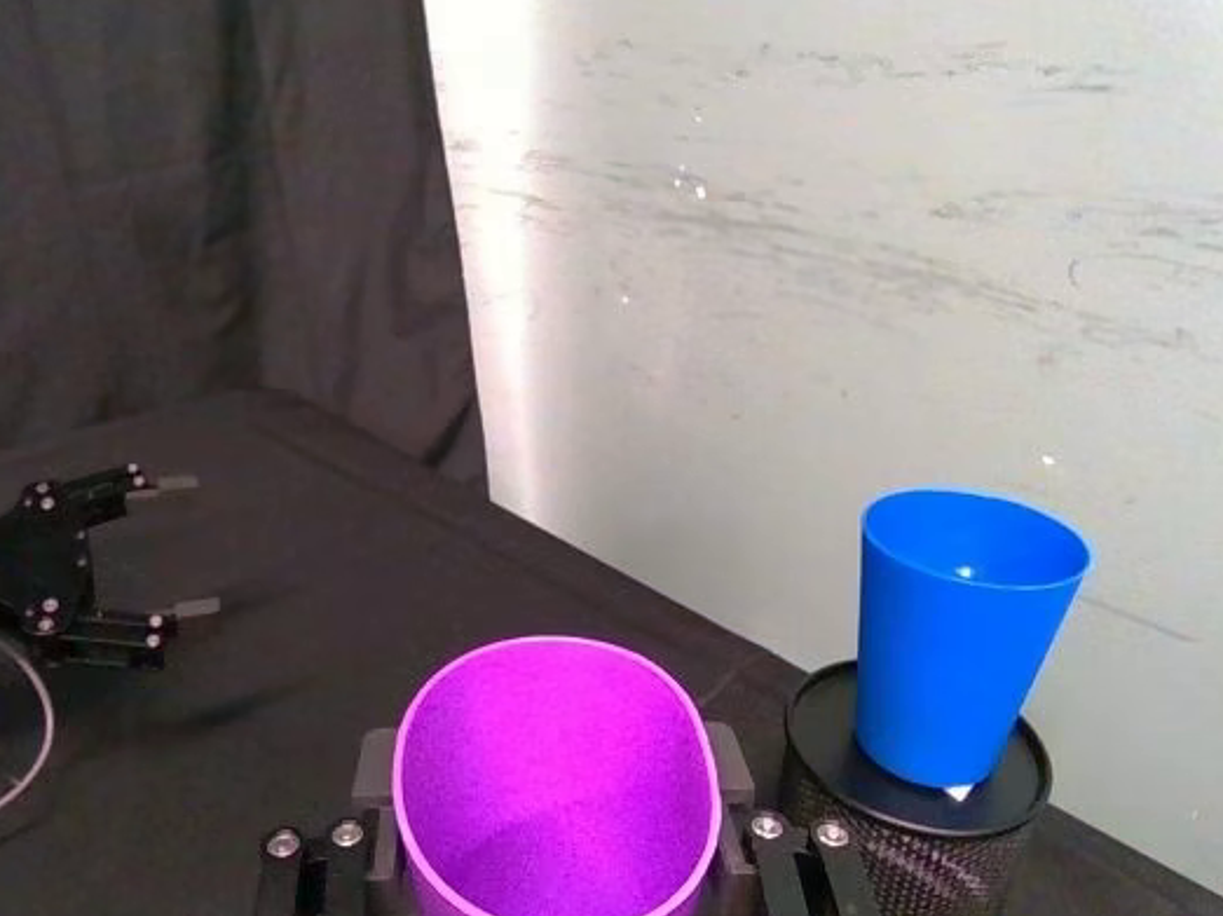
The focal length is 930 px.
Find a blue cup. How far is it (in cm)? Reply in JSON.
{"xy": [921, 645], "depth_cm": 27.2}
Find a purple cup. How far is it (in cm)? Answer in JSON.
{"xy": [558, 809], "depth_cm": 17.3}
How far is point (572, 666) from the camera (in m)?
0.166
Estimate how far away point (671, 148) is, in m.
0.807
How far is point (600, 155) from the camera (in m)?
0.877
